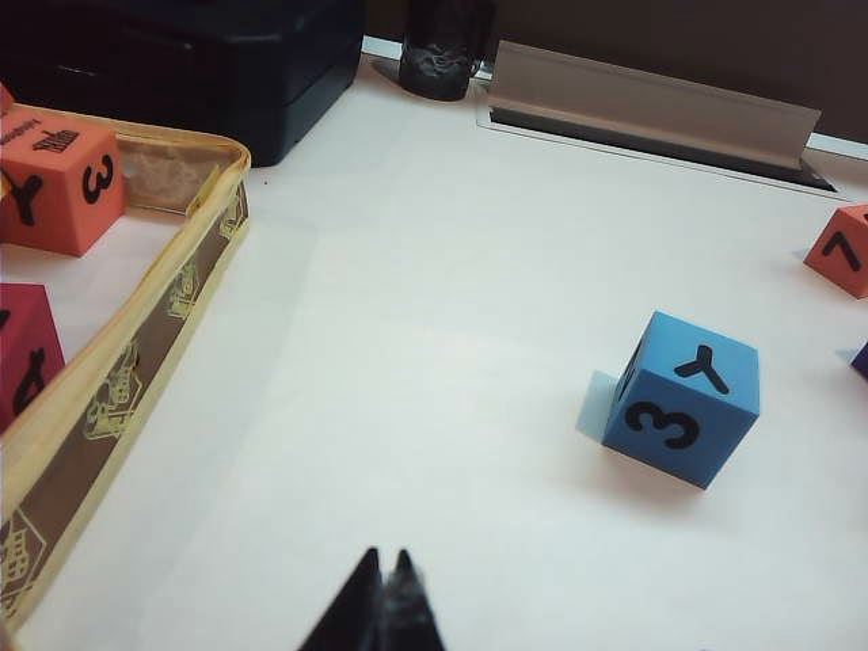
1. From the wrist camera, does the orange block at [61, 202] show up left or right of the gripper?
left
2. Forward distance along the gripper's pointing direction, fingertips to the blue block at [685, 403]? Roughly is fine. Spell it out.
fifteen centimetres
3. Tell me the sideways distance I'd have to cover to line up with the blue block at [685, 403]. Roughly is fine. Spell it out.
right eleven centimetres
4. What distance separates the orange block at [61, 202] from the camera? Roughly is fine. Spell it out.
thirty centimetres
